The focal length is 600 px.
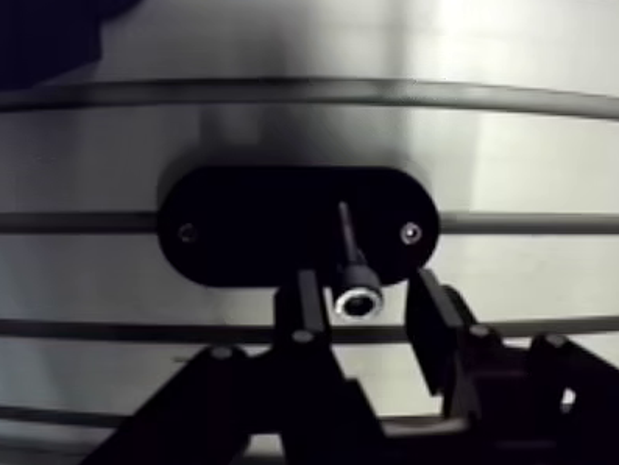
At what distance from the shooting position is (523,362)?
0.418ft

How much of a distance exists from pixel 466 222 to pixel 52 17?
17.0 cm

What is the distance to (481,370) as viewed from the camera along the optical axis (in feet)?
0.393

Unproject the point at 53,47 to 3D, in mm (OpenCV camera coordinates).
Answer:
(-70, -52, 149)

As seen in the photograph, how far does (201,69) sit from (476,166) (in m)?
0.108

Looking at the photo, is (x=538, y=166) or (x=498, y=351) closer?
(x=498, y=351)

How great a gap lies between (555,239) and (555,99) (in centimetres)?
5.8

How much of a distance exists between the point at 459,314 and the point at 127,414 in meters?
0.173

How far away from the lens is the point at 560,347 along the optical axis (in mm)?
132

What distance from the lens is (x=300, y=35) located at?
200 mm

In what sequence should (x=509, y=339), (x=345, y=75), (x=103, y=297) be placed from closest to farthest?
1. (x=345, y=75)
2. (x=103, y=297)
3. (x=509, y=339)

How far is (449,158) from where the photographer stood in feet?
0.725

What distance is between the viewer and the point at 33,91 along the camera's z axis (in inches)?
7.95

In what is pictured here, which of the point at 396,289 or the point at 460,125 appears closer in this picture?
the point at 460,125

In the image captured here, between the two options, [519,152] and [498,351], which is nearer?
[498,351]

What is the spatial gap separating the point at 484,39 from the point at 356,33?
0.156 feet

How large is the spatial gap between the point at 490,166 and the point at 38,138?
172 millimetres

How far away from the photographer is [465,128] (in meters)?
0.217

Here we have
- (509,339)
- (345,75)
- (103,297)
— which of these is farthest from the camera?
(509,339)

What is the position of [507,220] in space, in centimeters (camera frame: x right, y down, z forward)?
(8.1, -0.5, 23.7)

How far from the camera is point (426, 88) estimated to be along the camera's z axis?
0.705 ft

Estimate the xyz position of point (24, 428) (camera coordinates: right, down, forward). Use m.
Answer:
(-0.140, 0.098, 0.261)

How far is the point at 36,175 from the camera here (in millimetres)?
212
